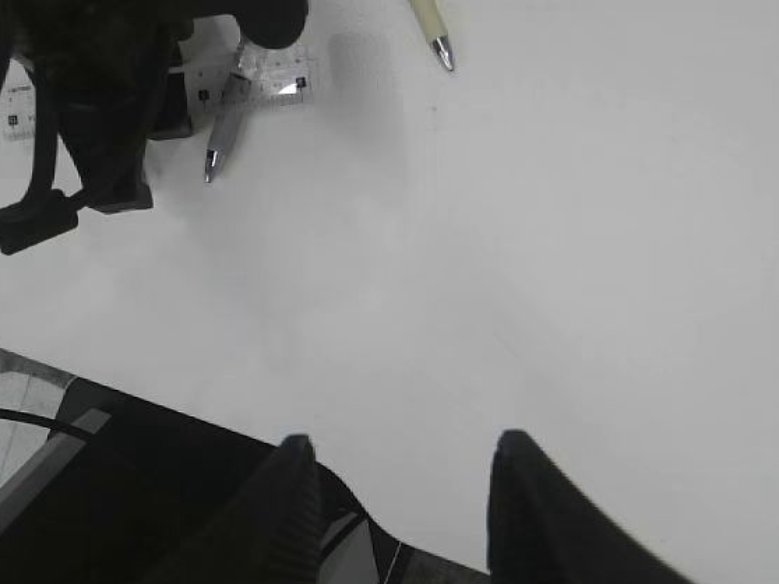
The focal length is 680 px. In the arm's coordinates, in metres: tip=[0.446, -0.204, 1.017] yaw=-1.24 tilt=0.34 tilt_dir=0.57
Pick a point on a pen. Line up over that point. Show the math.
Pen: at (441, 52)
Where the gripper would land: (427, 312)
Error right in the picture ≈ 0.007 m
Error up in the picture ≈ 0.131 m
Picture right, in the arm's axes = (cos(yaw), sin(yaw)) = (cos(-1.24), sin(-1.24)) = (0.325, -0.946)
Picture up, in the arm's axes = (-sin(yaw), cos(yaw)) = (0.946, 0.325)
Move = error right × picture right + error up × picture up = 0.007 × (0.325, -0.946) + 0.131 × (0.946, 0.325) = (0.126, 0.036) m
Target = tip + move = (0.446, -0.204) + (0.126, 0.036) = (0.572, -0.168) m
Length of the move = √(0.126² + 0.036²) = 0.131 m
Already lined up (within 0.02 m)? 0.131 ≥ 0.02, so no
